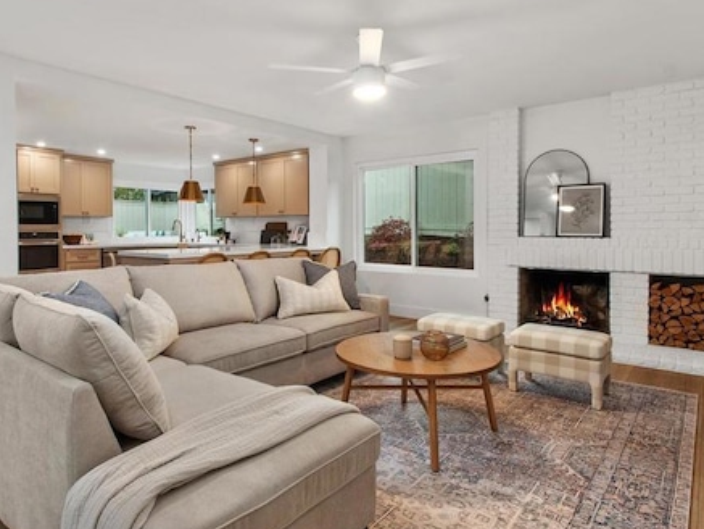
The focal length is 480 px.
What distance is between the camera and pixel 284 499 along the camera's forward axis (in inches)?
54.4

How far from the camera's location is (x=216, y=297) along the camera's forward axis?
333 centimetres

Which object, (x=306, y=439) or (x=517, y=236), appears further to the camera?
(x=517, y=236)

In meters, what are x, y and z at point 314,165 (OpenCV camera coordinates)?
(-0.53, -1.40, 6.71)

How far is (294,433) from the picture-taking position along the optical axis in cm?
158

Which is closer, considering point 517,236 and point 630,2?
point 630,2

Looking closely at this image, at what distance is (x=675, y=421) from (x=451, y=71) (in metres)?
2.93

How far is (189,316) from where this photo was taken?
3.11m

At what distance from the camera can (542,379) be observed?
3722 mm

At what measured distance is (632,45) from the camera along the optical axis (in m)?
3.39

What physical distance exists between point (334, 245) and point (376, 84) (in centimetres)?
362

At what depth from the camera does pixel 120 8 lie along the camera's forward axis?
276 centimetres

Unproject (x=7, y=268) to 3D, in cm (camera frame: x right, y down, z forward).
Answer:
(-259, 3, 356)

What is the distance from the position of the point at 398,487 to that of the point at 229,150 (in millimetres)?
6448

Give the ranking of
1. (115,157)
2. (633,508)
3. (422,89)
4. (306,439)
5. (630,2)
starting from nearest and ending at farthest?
1. (306,439)
2. (633,508)
3. (630,2)
4. (422,89)
5. (115,157)

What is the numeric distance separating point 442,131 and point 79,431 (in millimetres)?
5339

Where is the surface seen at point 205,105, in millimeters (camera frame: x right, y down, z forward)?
(-1523, -1650, 4894)

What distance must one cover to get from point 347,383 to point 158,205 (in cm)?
790

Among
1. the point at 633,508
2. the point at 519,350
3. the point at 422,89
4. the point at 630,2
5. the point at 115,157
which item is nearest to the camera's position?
the point at 633,508

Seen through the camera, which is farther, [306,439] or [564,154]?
[564,154]

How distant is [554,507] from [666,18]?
9.51 feet

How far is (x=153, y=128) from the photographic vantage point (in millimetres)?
5951

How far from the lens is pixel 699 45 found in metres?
3.40
